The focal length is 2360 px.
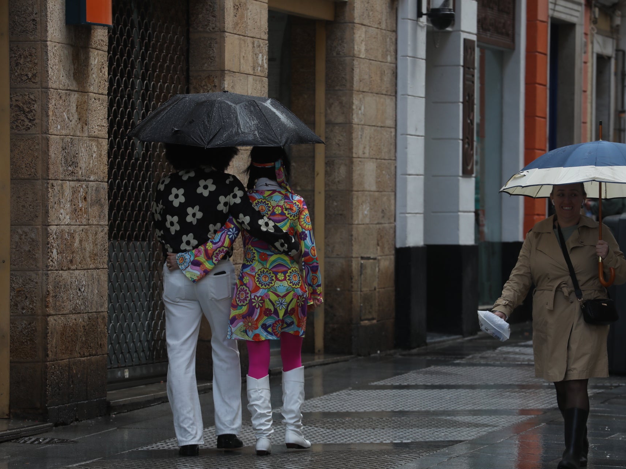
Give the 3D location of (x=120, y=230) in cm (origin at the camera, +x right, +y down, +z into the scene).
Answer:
(-148, -3, 1814)

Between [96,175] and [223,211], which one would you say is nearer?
[223,211]

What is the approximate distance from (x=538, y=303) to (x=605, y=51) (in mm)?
26072

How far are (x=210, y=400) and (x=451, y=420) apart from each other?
2.33 meters

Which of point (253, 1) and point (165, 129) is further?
point (253, 1)

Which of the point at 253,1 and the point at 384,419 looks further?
the point at 253,1

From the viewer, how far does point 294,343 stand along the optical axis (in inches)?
535

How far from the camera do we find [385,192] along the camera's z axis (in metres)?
24.2

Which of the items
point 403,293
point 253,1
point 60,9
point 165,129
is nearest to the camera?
point 165,129

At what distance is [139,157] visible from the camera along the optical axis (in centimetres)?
1853

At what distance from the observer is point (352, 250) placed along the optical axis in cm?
2298

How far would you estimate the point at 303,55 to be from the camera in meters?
23.2

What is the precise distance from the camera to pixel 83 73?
15.9m

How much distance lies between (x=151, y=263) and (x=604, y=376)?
21.8 ft

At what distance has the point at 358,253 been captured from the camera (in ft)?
76.0

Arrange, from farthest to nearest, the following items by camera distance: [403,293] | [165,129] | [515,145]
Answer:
1. [515,145]
2. [403,293]
3. [165,129]

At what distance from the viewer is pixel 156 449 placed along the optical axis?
1398 centimetres

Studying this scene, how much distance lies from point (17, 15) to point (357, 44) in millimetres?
8135

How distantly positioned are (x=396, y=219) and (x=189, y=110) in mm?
11583

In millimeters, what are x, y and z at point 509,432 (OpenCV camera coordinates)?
(1258, 1271, 15134)

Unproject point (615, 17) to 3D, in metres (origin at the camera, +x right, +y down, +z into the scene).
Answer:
(5.03, -3.61, 39.19)

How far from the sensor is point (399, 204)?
2469 cm

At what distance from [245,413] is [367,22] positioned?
7604mm
